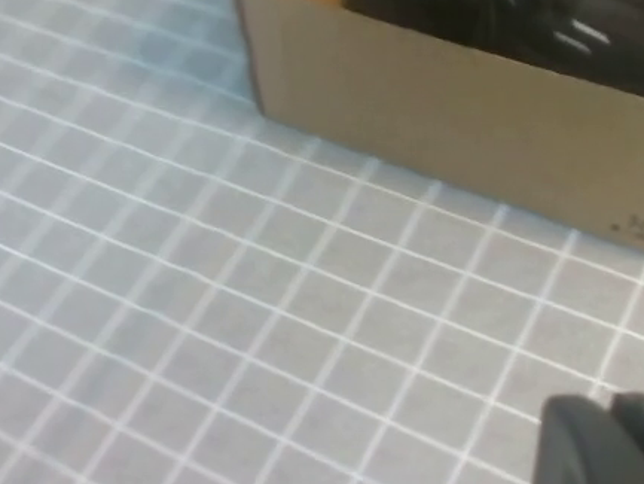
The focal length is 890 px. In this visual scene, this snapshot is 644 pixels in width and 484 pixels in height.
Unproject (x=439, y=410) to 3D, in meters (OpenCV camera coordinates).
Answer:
(0.069, 0.099, 0.527)

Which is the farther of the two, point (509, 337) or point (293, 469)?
point (509, 337)

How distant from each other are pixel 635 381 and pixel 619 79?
0.710 ft

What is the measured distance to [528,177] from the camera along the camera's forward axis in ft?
1.89

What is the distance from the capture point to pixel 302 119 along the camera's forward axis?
0.65 metres

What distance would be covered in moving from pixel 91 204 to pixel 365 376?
0.788 ft

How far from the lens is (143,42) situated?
2.397ft

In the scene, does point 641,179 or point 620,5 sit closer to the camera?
point 641,179

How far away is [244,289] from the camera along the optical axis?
58.6 cm

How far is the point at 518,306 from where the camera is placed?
0.56m

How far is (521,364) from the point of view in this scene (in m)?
0.54

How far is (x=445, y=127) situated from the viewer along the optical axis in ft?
1.90

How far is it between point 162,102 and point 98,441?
0.918 ft

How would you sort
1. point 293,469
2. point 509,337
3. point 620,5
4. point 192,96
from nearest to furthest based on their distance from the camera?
point 293,469
point 509,337
point 620,5
point 192,96

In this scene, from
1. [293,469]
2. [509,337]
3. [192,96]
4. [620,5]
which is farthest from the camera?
[192,96]

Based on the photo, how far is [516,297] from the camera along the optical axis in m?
0.57

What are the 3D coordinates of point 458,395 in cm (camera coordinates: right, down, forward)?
(8.1, 9.1, 53.2)

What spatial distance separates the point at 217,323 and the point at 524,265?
199mm

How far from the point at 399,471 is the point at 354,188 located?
0.683 ft

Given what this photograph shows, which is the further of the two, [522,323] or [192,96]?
[192,96]

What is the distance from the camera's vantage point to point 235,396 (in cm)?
54.1

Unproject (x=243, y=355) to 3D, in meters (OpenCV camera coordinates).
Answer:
(-0.049, 0.071, 0.558)

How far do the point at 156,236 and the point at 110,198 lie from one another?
0.05 m
